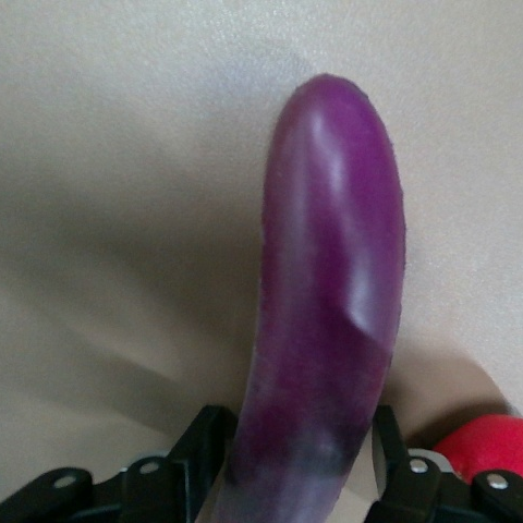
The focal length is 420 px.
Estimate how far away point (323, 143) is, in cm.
9.6
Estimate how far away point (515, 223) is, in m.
0.152
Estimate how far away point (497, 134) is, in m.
0.137
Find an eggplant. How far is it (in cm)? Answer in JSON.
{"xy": [333, 220], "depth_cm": 9.7}
